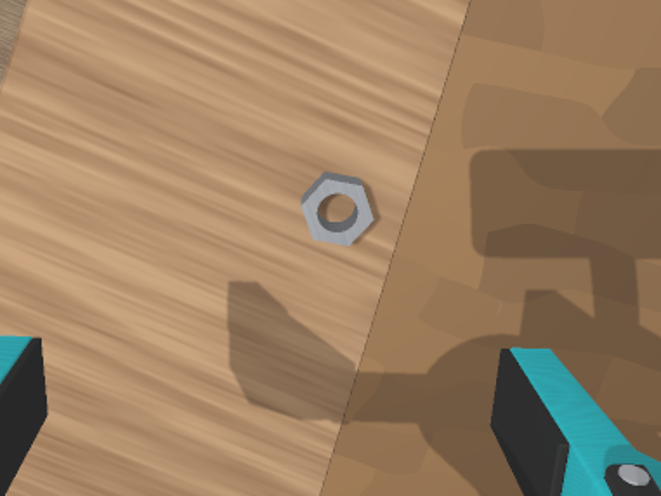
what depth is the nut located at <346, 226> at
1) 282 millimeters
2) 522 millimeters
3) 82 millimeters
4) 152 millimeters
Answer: 1)
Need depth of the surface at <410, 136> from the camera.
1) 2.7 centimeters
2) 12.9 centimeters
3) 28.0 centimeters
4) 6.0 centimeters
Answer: 3)
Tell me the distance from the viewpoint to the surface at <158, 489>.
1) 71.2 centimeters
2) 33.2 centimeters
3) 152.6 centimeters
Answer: 2)
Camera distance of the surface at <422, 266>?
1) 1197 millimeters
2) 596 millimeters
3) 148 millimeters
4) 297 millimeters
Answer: 4)
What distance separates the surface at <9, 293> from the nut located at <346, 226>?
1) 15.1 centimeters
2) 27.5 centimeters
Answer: 1)
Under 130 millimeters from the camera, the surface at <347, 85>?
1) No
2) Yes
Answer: 1)
